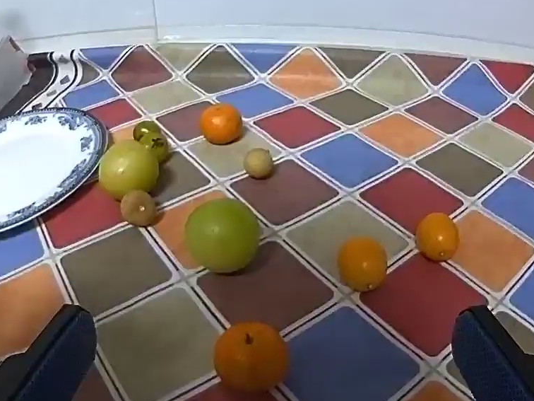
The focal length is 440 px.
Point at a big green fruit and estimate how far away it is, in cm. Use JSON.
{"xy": [222, 232], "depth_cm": 27.4}
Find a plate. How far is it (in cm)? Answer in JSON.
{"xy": [26, 161], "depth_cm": 40.2}
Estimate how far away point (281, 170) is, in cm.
39.3
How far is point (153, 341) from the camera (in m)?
0.25
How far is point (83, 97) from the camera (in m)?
0.52
